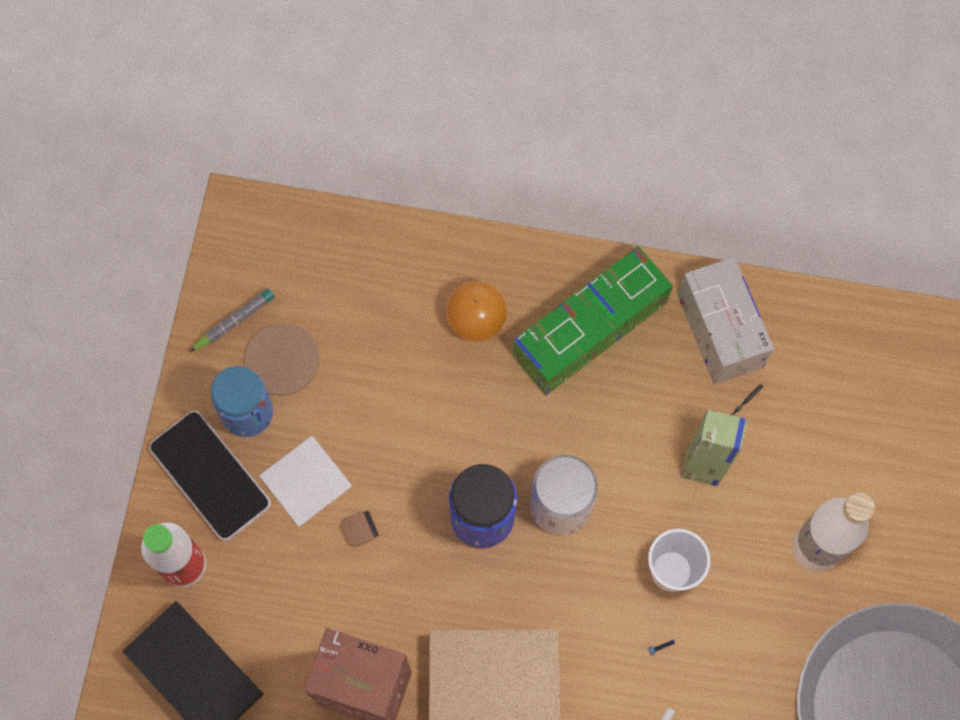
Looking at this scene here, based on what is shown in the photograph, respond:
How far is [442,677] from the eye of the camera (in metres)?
1.885

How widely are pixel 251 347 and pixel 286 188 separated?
216 millimetres

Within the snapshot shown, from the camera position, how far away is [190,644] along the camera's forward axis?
6.274 feet

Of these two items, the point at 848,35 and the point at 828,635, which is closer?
the point at 828,635

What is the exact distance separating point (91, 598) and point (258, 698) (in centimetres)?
86.9

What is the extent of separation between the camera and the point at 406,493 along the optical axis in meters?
1.987

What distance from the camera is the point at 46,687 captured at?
2.650m

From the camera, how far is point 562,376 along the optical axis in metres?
1.994

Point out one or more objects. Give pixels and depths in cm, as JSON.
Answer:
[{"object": "box", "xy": [191, 668], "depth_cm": 190.4}]

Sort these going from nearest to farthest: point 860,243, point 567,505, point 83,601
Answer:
point 567,505 → point 83,601 → point 860,243

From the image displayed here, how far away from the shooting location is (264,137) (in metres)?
2.931

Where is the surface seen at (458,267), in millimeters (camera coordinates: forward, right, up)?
(2072, -27, 116)

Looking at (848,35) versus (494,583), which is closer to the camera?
(494,583)

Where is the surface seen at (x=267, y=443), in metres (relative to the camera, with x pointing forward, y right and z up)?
(2.005, -0.257, -0.101)

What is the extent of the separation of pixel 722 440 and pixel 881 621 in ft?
1.030

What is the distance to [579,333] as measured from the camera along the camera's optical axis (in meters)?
1.975

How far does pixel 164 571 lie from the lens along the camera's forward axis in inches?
72.71

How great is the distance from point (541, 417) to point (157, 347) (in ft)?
3.345
